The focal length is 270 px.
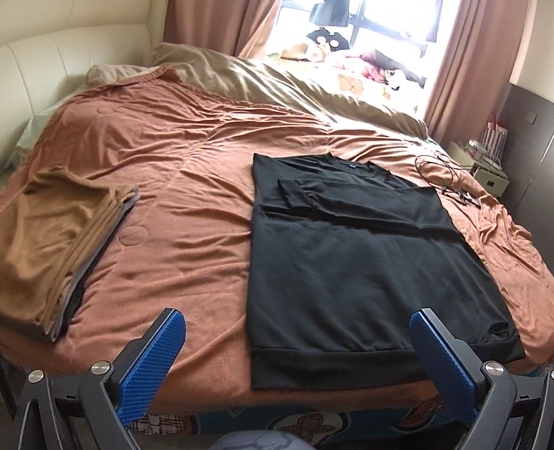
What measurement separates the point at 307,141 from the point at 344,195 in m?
0.328

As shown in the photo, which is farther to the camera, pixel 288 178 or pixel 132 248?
pixel 288 178

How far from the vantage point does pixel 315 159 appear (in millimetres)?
815

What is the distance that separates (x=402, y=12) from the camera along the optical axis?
1603mm

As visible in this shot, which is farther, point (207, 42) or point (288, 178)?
point (207, 42)

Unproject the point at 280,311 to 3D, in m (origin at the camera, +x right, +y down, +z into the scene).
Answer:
(0.004, 0.120, 0.361)

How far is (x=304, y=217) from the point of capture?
0.555 meters

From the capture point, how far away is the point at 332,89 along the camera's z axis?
1.306m

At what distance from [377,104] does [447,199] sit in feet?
2.498

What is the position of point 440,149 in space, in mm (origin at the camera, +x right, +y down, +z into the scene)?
(913, -432, 1277)

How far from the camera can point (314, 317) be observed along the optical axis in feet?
1.186

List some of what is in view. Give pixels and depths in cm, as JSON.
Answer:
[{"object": "black t-shirt", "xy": [359, 260], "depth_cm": 47.3}, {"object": "beige duvet", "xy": [271, 89], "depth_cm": 112.0}]

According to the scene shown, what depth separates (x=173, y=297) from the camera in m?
0.353

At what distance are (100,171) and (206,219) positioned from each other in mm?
342

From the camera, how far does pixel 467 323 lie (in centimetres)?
37.6

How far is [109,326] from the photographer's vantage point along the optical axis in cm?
28.8

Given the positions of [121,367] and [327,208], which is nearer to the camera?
[121,367]

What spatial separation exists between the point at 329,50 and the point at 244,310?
213.2cm
